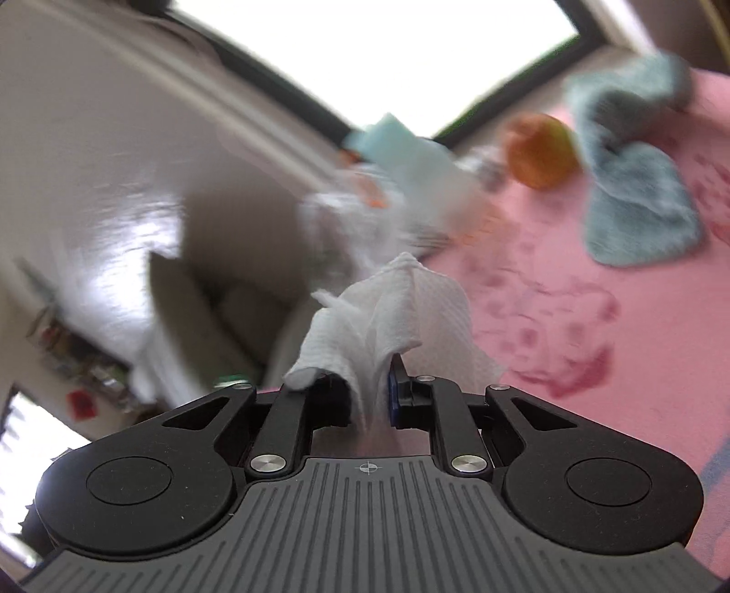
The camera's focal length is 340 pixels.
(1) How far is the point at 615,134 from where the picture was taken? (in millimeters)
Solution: Roughly 179 millimeters.
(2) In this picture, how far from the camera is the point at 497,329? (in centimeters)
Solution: Roughly 25.1 centimeters.
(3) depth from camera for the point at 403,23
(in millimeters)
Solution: Roughly 393 millimeters.
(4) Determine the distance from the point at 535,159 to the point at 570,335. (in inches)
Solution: Roughly 6.4 inches.
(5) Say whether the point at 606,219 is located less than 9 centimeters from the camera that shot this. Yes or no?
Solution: No.
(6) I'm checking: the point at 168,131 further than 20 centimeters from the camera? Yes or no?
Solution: Yes.
